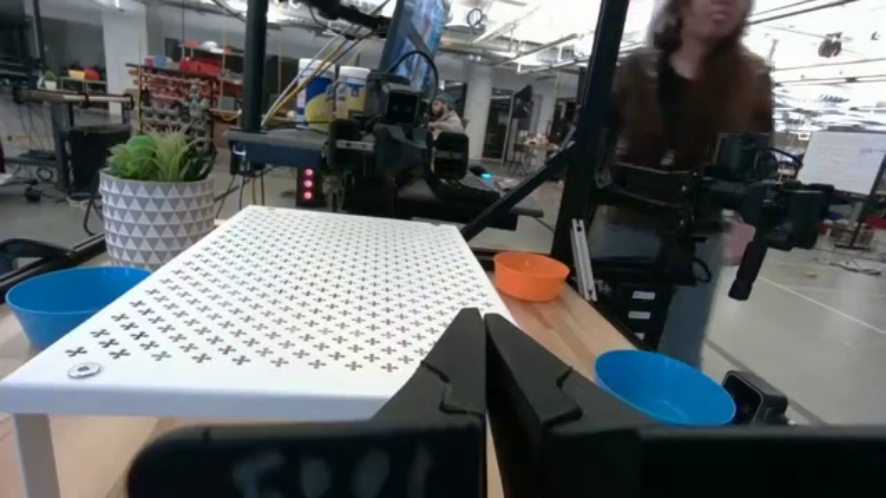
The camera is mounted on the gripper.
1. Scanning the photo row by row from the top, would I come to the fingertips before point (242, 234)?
no
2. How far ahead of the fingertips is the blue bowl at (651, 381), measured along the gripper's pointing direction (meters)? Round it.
0.29 m
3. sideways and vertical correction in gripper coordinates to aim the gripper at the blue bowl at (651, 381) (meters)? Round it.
0.20 m right, 0.22 m down
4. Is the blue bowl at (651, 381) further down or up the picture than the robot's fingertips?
down
